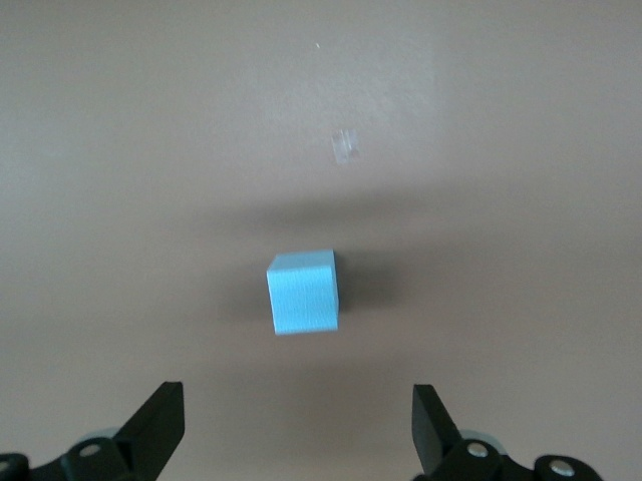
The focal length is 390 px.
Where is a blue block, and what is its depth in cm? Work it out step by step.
Location: (303, 294)
Opposite edges: (269, 295), (338, 289)
Size in the image = √((338 − 269)² + (295 − 289)²) = 69 px
Actual size ≈ 6.3 cm
Depth = focal length × actual size / size in the image = 390 × 6.3 / 69 = 35.6 cm
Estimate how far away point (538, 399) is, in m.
0.435
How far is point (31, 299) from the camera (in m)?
0.432
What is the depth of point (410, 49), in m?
0.351
